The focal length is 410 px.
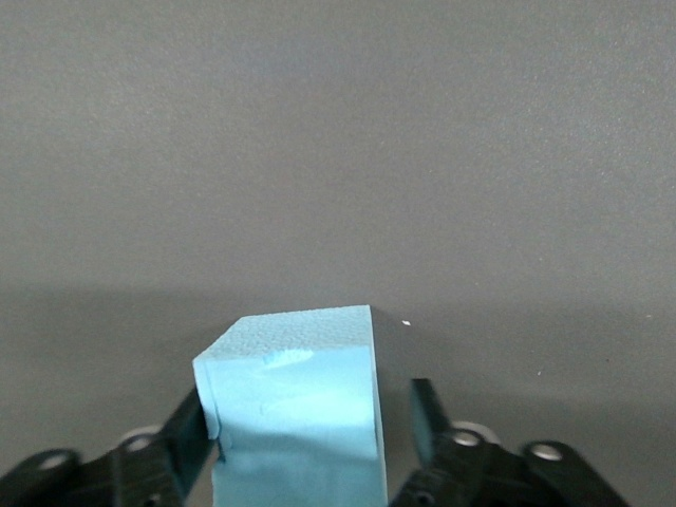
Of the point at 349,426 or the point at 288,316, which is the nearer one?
the point at 349,426

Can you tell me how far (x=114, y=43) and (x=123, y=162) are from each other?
0.052 m

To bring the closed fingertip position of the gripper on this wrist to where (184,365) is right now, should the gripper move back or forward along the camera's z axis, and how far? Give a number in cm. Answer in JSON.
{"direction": "forward", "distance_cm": 3.0}

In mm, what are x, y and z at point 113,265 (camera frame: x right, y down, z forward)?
(-107, 4, 191)

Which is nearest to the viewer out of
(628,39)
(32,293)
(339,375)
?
(339,375)

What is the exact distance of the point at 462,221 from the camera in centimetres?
18.2

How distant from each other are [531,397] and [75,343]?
21.9 centimetres

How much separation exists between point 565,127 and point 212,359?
170 millimetres

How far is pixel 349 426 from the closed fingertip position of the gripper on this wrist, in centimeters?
3.4

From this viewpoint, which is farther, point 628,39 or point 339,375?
point 628,39

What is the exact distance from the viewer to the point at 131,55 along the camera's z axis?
18.1cm

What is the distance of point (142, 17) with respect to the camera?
17.9cm

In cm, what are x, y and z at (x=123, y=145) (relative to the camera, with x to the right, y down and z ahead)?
(-9.9, -5.1, 18.5)

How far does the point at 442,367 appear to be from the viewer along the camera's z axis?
18.9 centimetres

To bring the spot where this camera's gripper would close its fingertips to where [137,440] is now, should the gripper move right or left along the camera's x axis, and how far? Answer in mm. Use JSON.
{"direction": "left", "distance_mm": 45}

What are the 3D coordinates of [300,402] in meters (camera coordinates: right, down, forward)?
(-0.013, 0.047, 0.132)

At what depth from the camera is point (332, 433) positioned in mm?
134

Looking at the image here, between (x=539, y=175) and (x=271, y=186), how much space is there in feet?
0.387

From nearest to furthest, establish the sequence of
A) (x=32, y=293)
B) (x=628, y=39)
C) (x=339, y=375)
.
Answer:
(x=339, y=375)
(x=628, y=39)
(x=32, y=293)

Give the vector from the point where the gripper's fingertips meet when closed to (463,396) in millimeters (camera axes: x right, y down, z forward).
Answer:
(67, 2, 26)

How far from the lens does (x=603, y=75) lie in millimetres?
173

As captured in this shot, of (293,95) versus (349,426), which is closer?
(349,426)

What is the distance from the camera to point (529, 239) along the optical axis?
0.182m

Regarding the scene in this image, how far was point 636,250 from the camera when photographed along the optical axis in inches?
7.08

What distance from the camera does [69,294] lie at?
0.636ft

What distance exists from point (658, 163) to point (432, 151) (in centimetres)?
9.7

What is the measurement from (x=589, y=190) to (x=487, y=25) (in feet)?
0.275
